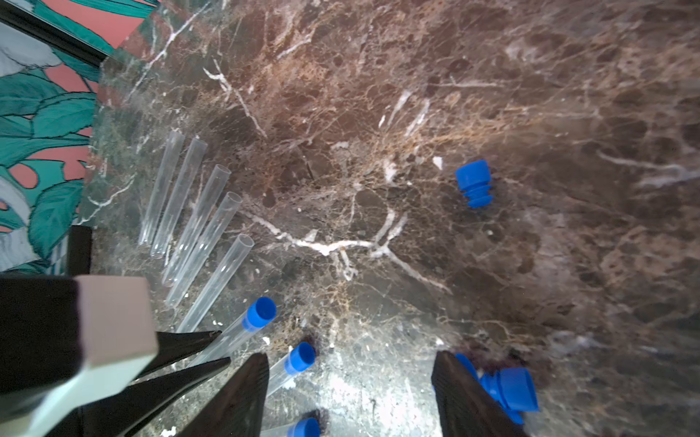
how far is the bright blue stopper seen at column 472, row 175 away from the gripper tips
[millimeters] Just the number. 101
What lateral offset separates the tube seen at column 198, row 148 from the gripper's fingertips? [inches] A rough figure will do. 7 left
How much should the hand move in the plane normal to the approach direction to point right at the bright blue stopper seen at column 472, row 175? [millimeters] 63 right, then 53 up
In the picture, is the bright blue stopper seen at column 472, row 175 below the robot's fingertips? no
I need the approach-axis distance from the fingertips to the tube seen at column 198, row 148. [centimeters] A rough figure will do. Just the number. 23
